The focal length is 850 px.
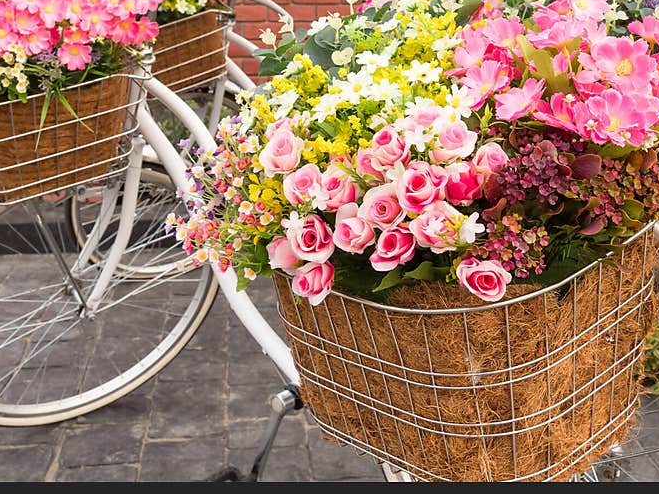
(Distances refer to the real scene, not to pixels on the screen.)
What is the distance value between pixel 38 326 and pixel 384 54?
220cm

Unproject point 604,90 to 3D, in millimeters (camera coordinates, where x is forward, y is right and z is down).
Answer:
(1234, 405, -230)

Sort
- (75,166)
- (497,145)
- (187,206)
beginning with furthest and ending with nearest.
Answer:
(75,166) > (187,206) > (497,145)

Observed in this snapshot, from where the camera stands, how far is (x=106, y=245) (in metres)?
3.40

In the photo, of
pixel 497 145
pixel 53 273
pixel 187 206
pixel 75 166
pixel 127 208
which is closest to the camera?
pixel 497 145

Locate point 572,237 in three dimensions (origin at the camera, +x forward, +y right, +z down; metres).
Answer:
(1.28, 0.37, -0.01)

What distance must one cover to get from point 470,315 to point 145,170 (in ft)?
6.44

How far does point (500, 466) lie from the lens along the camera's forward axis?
4.70 feet

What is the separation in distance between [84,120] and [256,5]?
9.05ft

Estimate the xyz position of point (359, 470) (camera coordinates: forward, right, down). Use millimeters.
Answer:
(2939, 104, 770)

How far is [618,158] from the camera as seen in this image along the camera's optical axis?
1.30 meters

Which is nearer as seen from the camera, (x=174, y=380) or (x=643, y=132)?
(x=643, y=132)

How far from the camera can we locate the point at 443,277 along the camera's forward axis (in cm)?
127

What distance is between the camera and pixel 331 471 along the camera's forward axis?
2.93 m

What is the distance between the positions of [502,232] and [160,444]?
2.17m

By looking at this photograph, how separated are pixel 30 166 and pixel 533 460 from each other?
1.46 m

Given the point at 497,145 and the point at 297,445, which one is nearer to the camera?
the point at 497,145

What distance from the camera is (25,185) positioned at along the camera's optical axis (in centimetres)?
221

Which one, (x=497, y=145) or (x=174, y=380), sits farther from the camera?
(x=174, y=380)

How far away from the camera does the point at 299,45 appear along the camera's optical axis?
161cm

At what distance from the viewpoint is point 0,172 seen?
2182 mm

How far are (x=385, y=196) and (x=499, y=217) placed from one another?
0.17 meters

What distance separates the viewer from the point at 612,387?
1526mm
